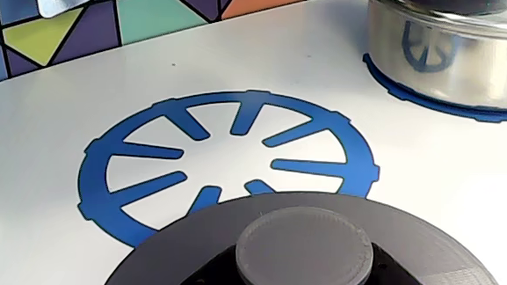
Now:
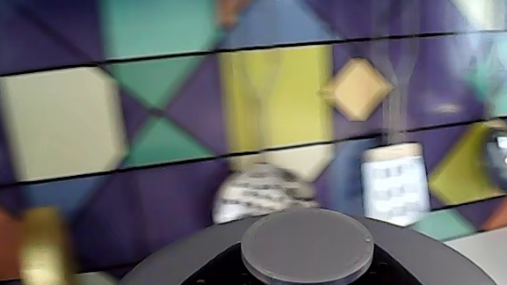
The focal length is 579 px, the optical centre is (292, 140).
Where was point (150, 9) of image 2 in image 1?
out of view
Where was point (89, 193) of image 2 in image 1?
out of view
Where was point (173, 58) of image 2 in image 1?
out of view
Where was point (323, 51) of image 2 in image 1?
out of view
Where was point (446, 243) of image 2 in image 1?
[165, 36]
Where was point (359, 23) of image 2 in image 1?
out of view
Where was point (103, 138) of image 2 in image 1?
out of view
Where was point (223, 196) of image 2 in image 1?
out of view
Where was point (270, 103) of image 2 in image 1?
out of view
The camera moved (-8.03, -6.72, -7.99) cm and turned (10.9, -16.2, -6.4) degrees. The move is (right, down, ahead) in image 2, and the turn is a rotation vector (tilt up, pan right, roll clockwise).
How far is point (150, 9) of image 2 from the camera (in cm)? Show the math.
Same point in image 1: out of view, so can't triangulate
Estimated depth ≈ 27.7 cm
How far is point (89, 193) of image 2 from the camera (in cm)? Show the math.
Same point in image 1: out of view, so can't triangulate
Estimated depth ≈ 29.9 cm
